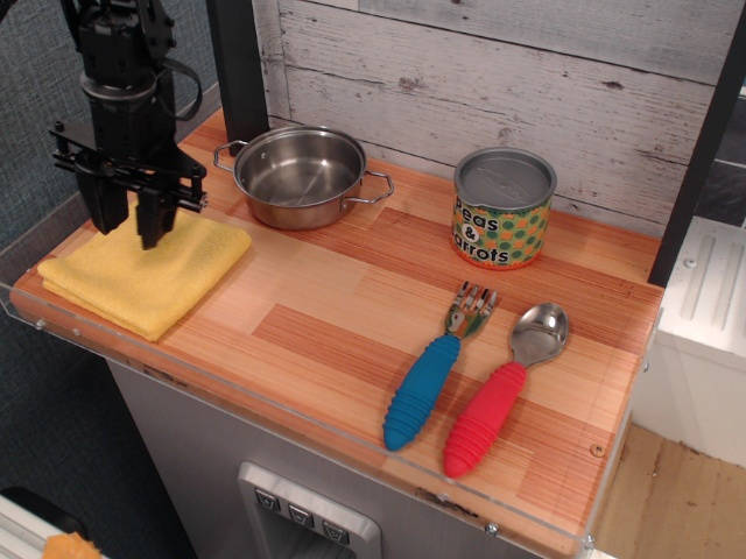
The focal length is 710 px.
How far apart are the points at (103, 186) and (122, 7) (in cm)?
11.2
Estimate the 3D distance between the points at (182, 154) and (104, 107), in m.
0.052
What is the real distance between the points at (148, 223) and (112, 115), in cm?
7.2
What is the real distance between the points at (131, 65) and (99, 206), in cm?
10.7
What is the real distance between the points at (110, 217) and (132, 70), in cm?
11.9
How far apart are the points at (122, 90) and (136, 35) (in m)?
0.032
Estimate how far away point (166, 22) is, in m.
0.394
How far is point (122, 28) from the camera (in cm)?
37.1
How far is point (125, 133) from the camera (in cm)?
40.7
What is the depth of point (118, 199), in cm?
46.9
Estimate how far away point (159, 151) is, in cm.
43.0
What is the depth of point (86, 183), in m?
0.438
